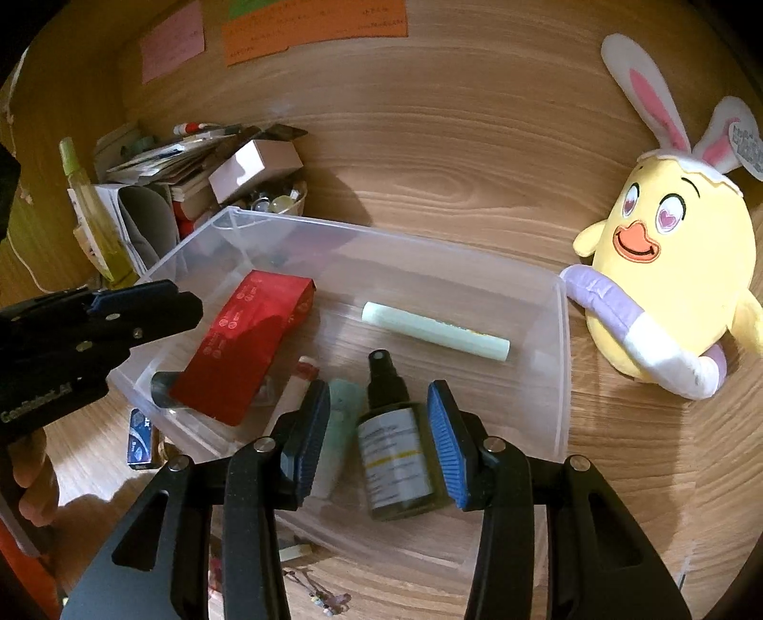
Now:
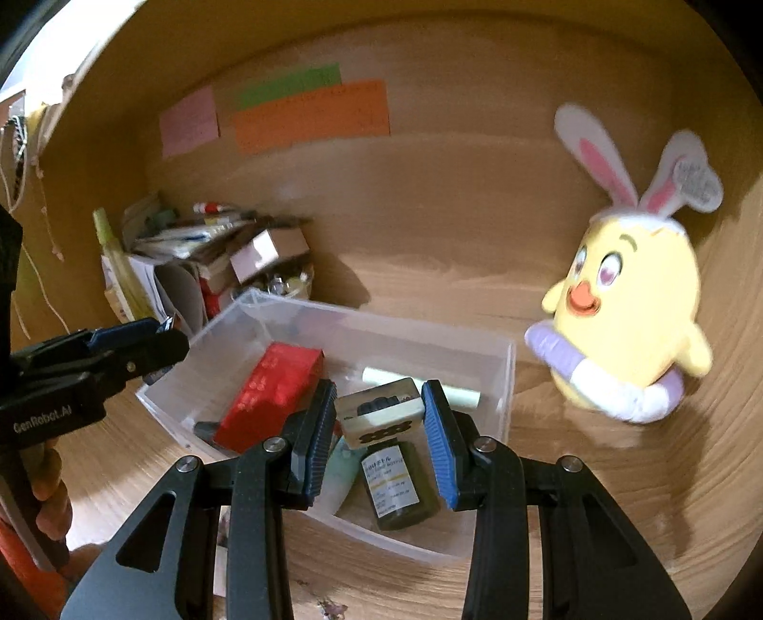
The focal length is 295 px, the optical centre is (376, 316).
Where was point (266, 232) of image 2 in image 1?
[251, 144]
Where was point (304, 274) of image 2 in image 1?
[295, 192]
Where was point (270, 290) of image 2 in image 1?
[252, 209]
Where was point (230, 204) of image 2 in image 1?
[214, 122]
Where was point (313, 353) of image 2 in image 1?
[300, 283]
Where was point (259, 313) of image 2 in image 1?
[240, 239]
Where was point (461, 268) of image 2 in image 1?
[484, 194]
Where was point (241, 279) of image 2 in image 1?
[220, 200]
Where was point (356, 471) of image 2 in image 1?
[352, 436]
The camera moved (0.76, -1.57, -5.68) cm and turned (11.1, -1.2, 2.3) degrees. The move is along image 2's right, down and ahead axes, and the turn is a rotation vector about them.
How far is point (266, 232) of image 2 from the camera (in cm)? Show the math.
Match in image 1: (251, 144)
Lens distortion: too large to triangulate
Estimated depth: about 30.2 cm
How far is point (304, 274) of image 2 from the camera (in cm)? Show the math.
Match in image 1: (295, 192)
Lens distortion: too large to triangulate
Estimated depth: about 33.7 cm
